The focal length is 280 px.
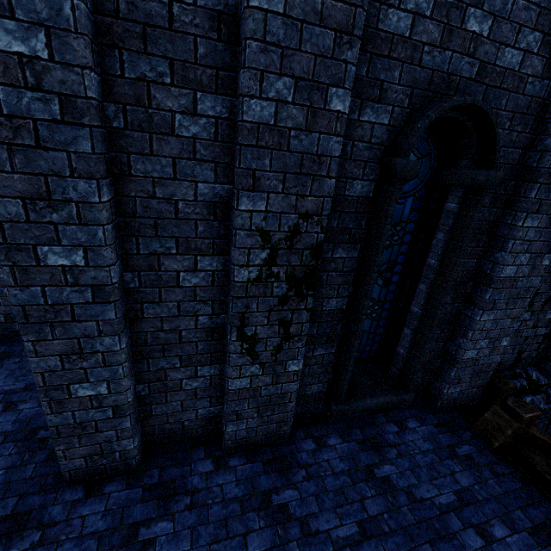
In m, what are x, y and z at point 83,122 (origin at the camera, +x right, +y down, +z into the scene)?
(-1.42, -1.13, 2.03)

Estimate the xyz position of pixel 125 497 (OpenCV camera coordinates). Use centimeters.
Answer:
(-179, 264, 328)

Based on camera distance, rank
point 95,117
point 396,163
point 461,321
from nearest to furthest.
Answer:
point 95,117 < point 396,163 < point 461,321

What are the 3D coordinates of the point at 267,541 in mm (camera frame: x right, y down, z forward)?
(-90, 2936, 3035)

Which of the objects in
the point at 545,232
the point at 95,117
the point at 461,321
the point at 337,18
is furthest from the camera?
the point at 461,321

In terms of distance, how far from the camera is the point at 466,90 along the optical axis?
304cm

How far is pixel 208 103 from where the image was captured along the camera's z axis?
8.02ft

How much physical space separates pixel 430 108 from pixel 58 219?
3.63m

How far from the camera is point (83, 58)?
1913 mm

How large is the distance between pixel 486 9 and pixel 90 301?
4821 mm

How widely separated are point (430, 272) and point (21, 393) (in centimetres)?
662

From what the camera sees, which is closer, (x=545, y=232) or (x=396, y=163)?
(x=396, y=163)

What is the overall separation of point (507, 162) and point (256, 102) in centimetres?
343

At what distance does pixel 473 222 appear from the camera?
3473mm

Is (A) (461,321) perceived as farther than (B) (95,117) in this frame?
Yes

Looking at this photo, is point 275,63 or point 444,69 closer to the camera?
point 275,63

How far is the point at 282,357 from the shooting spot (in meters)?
3.48

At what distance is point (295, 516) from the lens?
329 cm

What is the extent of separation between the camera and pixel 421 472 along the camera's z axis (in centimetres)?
394

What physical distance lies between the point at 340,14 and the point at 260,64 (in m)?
0.76

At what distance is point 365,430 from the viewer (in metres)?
4.48

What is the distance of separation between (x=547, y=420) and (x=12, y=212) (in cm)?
937

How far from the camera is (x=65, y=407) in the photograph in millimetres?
2922
